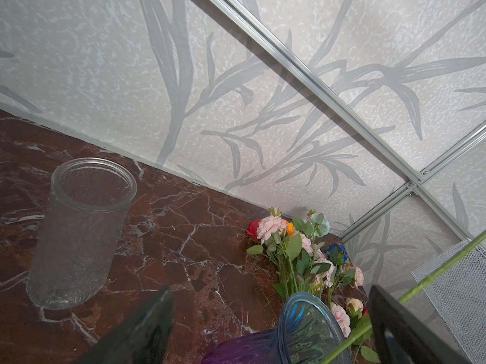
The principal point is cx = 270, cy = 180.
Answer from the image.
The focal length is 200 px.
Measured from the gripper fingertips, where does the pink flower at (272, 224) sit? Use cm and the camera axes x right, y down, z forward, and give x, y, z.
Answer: (0.6, 5.0, 42.0)
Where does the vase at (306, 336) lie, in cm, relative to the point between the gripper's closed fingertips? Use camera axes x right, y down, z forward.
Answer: (4.4, 12.3, 14.9)
